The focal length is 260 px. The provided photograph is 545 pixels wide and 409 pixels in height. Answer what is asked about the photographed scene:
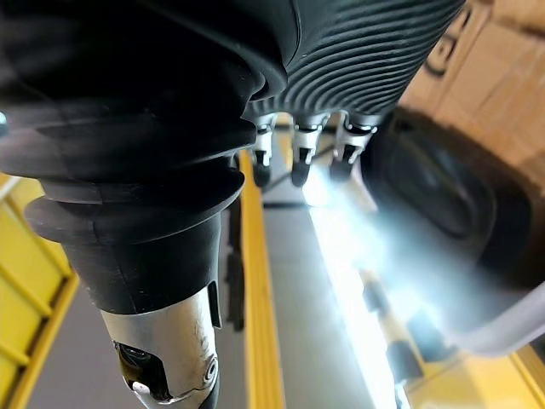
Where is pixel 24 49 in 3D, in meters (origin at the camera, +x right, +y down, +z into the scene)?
(-0.033, -0.023, 0.034)

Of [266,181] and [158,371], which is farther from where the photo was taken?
[266,181]

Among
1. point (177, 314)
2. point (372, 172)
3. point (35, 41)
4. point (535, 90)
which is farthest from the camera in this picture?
point (372, 172)

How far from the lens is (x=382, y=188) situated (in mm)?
372

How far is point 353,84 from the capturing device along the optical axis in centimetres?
8.0

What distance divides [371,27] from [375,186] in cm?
35.8

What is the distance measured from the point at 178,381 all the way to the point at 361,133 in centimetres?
13.3

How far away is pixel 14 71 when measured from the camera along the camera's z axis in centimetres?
3.6

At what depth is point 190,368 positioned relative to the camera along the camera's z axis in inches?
3.05

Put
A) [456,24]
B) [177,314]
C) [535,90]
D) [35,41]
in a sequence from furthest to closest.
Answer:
[456,24]
[535,90]
[177,314]
[35,41]

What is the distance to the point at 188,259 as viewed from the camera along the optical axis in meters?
0.066

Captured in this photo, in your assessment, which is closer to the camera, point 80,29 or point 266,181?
point 80,29

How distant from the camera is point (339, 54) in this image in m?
0.068

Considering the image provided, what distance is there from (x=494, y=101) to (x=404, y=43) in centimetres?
21.2

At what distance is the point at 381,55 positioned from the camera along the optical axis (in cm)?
7.0

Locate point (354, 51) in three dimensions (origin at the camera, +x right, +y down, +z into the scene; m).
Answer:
(0.023, -0.043, 0.067)

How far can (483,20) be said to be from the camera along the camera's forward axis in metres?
0.213

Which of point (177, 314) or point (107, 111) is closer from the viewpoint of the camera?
point (107, 111)

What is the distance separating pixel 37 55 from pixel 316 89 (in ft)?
0.225

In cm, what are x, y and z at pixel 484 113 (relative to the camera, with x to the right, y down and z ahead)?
(18.7, -8.7, 21.6)

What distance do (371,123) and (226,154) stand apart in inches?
3.36

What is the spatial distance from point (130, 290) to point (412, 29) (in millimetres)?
94

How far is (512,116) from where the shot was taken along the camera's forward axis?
193 mm
